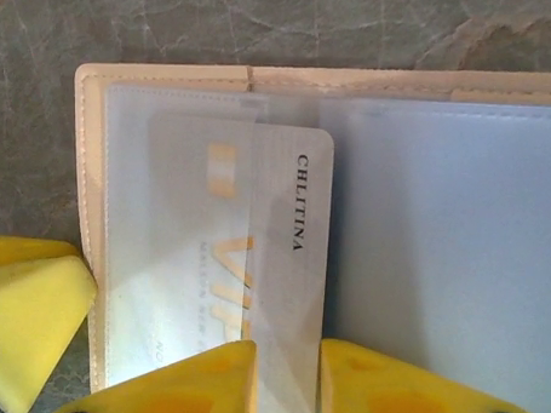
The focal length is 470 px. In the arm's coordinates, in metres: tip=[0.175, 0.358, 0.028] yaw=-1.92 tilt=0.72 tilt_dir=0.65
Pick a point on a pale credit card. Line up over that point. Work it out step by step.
Pale credit card: at (283, 227)
Where the gripper would land: (299, 357)
Gap right in the picture ~ -0.004 m
Gap up in the picture ~ 0.026 m
Picture right, in the arm's axes = (cos(yaw), sin(yaw)) = (cos(-1.92), sin(-1.92)) = (-0.342, -0.940)
Picture up, in the arm's axes = (-sin(yaw), cos(yaw)) = (0.940, -0.342)
Move = gap right * picture right + gap up * picture up = -0.004 * (-0.342, -0.940) + 0.026 * (0.940, -0.342) = (0.026, -0.005) m
New position = tip + move = (0.175, 0.358) + (0.026, -0.005) = (0.201, 0.353) m
Distance to move = sqrt(0.026**2 + (-0.005)**2) = 0.026 m
Lined up to begin with (within 0.02 m)? 0.026 >= 0.02, so no
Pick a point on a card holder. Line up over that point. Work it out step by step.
Card holder: at (501, 263)
Where the gripper would land: (299, 357)
Gap right in the picture ~ 0.036 m
Gap up in the picture ~ 0.024 m
Picture right, in the arm's axes = (cos(yaw), sin(yaw)) = (cos(-1.92), sin(-1.92)) = (-0.342, -0.940)
Picture up, in the arm's axes = (-sin(yaw), cos(yaw)) = (0.940, -0.342)
Move = gap right * picture right + gap up * picture up = 0.036 * (-0.342, -0.940) + 0.024 * (0.940, -0.342) = (0.010, -0.042) m
New position = tip + move = (0.175, 0.358) + (0.010, -0.042) = (0.185, 0.316) m
Distance to move = sqrt(0.010**2 + (-0.042)**2) = 0.043 m
Lined up to begin with (within 0.02 m)? 0.043 >= 0.02, so no
